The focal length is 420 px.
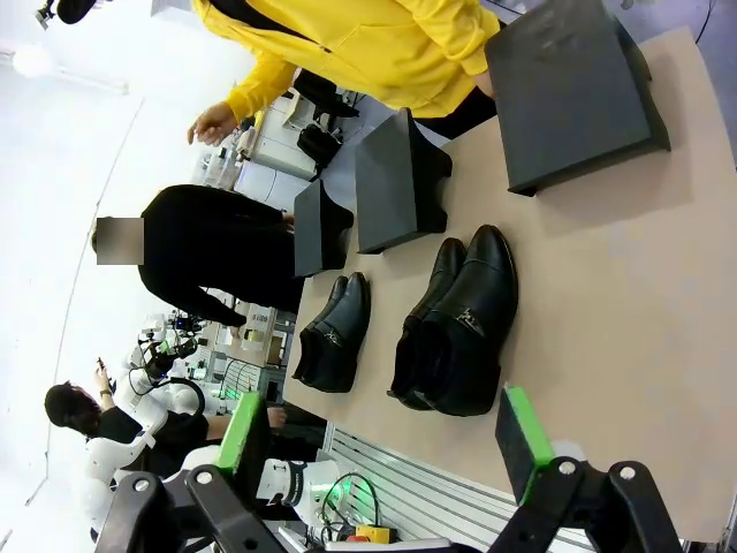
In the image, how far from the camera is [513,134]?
19.94 inches

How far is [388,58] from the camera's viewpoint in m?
0.75

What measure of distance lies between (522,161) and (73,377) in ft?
19.36

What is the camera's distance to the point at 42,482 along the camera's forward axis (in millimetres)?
3791

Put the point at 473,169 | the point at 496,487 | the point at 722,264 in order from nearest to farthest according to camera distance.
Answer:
the point at 722,264, the point at 496,487, the point at 473,169

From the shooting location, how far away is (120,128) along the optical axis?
4.79m

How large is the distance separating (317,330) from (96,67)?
210.50 inches

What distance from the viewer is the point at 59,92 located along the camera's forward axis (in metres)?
4.19

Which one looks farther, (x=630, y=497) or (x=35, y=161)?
(x=35, y=161)

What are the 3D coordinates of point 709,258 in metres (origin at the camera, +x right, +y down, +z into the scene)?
(0.333, -0.025, 0.310)

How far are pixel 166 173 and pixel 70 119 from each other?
1687 mm

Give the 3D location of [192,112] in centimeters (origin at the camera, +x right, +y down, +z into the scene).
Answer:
(-256.6, -249.7, 534.1)

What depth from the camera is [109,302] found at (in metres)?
4.84

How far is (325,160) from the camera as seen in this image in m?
4.67

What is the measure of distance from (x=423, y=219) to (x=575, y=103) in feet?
1.11

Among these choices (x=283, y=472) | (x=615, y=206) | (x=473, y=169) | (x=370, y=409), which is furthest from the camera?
(x=283, y=472)

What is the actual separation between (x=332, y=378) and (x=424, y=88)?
0.66m

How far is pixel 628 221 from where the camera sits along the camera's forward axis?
1.338 ft

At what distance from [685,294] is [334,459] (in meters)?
1.03

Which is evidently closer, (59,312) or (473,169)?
(473,169)

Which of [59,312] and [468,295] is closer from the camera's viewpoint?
[468,295]

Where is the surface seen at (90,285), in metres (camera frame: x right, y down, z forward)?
(-3.708, 0.013, 4.684)

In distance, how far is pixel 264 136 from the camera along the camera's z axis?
14.280 ft
